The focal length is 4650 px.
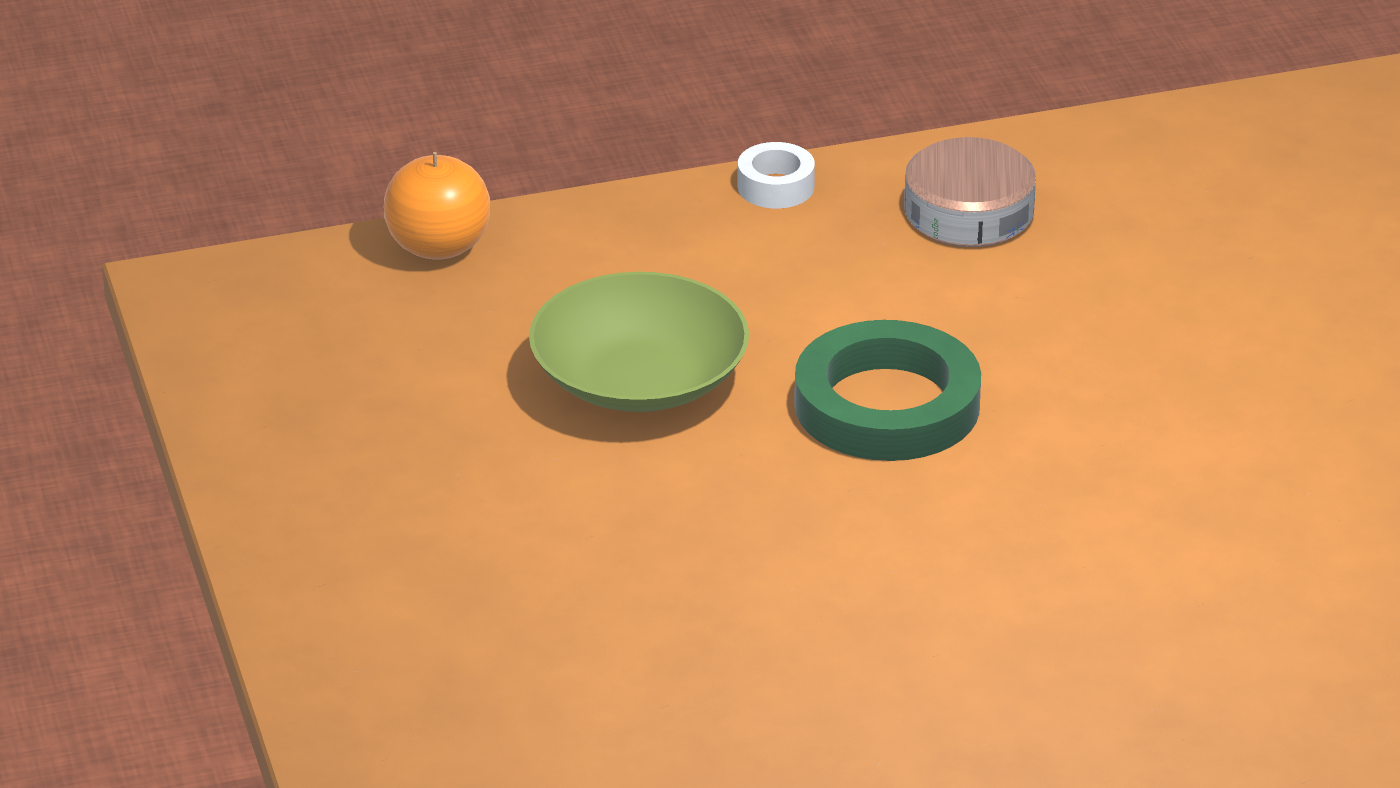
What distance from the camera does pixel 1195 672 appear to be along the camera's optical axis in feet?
8.756

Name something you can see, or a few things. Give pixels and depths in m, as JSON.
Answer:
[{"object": "bowl", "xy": [639, 340], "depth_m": 2.926}]

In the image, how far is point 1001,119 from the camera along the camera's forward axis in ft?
10.300

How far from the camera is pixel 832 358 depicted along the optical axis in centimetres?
287.7

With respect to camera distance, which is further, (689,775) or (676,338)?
(676,338)

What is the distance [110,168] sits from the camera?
4.561 metres

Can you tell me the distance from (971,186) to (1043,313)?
0.108 metres

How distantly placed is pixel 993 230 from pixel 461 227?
1.130 ft

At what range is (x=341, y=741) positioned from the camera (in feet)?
8.596

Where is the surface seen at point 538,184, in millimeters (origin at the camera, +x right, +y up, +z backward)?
(-158, 205, -4538)

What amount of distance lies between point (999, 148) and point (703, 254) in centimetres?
21.0

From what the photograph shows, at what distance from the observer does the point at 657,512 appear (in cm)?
279.0

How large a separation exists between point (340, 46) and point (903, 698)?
221.1cm

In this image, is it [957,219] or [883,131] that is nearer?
[957,219]

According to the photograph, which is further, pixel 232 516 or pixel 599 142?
pixel 599 142

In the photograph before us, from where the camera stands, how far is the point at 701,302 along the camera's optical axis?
9.594 ft

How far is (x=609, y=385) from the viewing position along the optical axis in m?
2.887

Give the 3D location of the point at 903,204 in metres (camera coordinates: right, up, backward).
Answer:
(0.134, 0.125, -3.057)
